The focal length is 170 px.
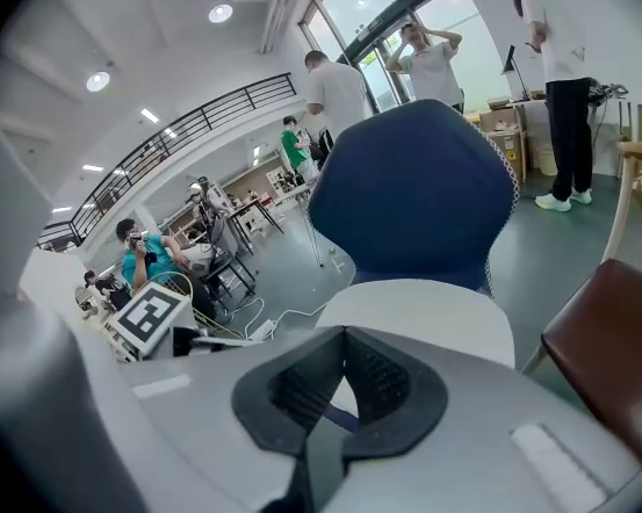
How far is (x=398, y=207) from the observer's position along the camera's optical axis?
33.4 centimetres

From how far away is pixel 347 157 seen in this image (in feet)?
1.18

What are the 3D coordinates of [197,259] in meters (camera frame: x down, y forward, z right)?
(0.039, 1.383, -1.061)

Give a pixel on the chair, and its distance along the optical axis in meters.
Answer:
(417, 193), 0.297 meters

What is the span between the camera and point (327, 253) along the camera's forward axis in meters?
1.63

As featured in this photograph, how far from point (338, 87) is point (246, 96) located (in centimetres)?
446.8

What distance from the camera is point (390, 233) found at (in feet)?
1.23

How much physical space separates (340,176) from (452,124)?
25.7 cm

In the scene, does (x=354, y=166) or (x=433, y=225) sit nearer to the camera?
(x=433, y=225)

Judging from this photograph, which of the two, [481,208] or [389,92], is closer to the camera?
[481,208]

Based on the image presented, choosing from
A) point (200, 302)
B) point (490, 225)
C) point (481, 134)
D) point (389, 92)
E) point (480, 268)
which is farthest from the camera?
point (389, 92)

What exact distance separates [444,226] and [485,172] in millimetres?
130

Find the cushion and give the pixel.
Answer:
(424, 313)

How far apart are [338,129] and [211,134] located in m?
4.08

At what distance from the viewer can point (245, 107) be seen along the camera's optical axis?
3485 millimetres

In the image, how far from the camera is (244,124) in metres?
3.50

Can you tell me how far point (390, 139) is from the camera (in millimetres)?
291

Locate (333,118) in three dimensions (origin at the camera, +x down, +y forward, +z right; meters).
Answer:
(-0.917, 0.970, 0.062)

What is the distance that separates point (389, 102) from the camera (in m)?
2.31
